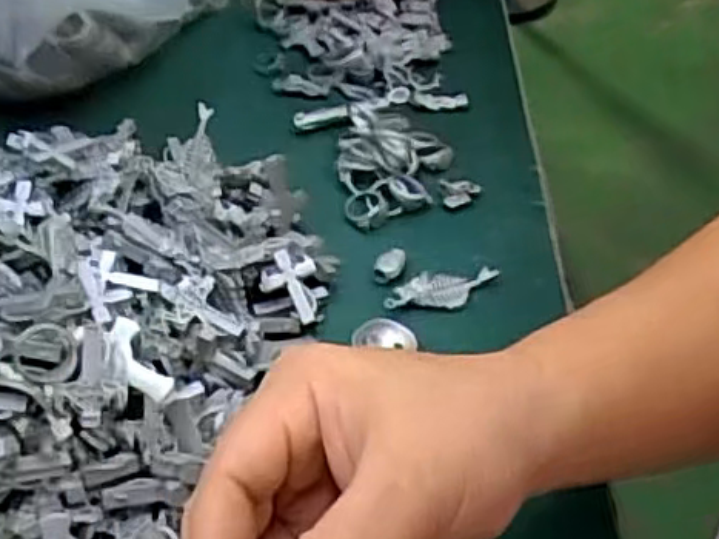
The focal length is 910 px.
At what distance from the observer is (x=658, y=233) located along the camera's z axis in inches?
63.13

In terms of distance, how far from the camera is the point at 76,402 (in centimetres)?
32.6

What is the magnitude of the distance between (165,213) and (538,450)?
0.217m

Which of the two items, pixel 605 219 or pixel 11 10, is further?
pixel 605 219

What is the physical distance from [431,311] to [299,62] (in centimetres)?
21.9

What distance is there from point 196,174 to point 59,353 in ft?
0.396

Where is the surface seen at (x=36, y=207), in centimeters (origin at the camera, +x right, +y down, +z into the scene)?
(-13.8, -2.7, 39.1)

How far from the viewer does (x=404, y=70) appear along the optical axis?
1.848 ft

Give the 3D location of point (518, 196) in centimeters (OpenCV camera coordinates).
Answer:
(8.6, -4.0, 49.4)

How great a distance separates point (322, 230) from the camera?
1.510ft

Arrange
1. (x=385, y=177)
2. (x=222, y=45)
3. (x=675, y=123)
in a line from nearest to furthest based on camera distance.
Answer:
1. (x=385, y=177)
2. (x=222, y=45)
3. (x=675, y=123)

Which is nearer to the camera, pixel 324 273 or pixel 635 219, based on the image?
pixel 324 273

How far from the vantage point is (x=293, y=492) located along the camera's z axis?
0.267 m

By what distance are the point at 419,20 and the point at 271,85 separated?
121 millimetres

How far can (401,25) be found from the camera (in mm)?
596

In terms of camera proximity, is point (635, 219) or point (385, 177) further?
point (635, 219)

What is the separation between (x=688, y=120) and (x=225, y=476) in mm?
1731

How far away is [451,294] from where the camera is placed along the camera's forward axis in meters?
0.431

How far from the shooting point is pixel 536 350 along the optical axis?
0.951 feet

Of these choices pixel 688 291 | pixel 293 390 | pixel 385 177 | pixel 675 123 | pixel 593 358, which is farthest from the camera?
pixel 675 123

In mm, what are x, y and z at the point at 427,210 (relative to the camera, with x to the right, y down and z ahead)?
(36, -31, 477)

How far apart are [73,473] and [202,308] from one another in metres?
0.084

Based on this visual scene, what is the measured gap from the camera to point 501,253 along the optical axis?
1.484ft
